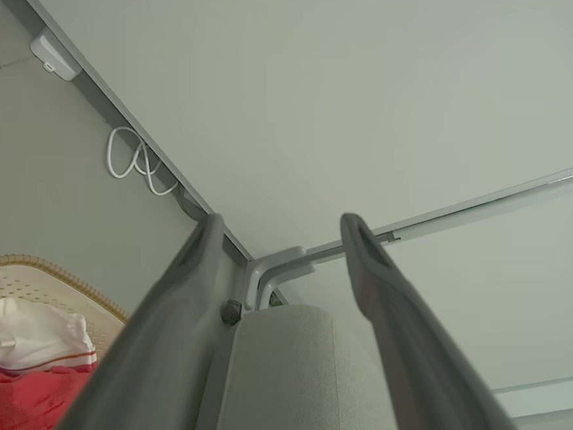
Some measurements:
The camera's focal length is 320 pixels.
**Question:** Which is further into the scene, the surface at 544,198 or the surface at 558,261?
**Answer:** surface at 558,261

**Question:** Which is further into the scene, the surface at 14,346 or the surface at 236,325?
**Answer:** surface at 236,325

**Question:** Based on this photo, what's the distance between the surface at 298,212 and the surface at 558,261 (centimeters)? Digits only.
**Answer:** 77.7

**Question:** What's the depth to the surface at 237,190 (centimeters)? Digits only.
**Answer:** 82.4

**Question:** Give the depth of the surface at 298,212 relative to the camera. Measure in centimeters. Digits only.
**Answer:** 86.3

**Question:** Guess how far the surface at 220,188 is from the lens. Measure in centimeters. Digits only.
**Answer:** 82.4

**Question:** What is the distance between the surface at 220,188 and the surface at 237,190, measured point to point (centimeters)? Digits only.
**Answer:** 4.4

